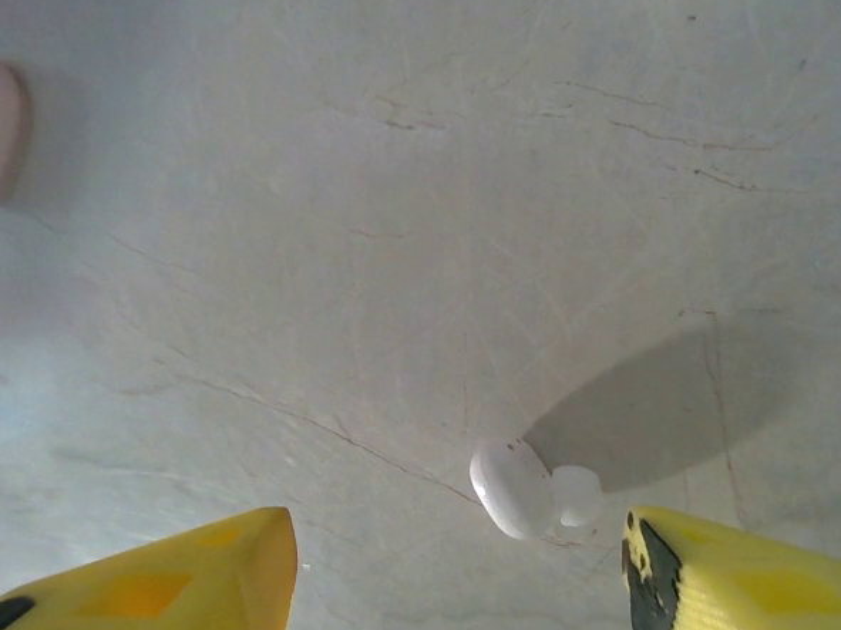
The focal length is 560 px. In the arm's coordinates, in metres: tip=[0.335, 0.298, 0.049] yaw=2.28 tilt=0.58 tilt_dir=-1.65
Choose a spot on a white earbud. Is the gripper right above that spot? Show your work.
White earbud: at (515, 491)
Where the gripper would land: (518, 479)
Offset right in the image ~ -0.001 m
Offset up in the image ~ -0.003 m
Image right, in the arm's axes = (cos(yaw), sin(yaw)) = (cos(2.28), sin(2.28)) = (-0.651, 0.759)
Image up, in the arm's axes = (-sin(yaw), cos(yaw)) = (-0.759, -0.651)
Move = offset right * image right + offset up * image up = -0.001 * (-0.651, 0.759) + (-0.003) * (-0.759, -0.651) = (0.003, 0.001) m
Target = tip + move = (0.335, 0.298) + (0.003, 0.001) = (0.338, 0.299) m
Distance to move = sqrt(0.003**2 + 0.001**2) = 0.003 m
Lined up (within 0.02 m)? 0.003 < 0.02, so yes
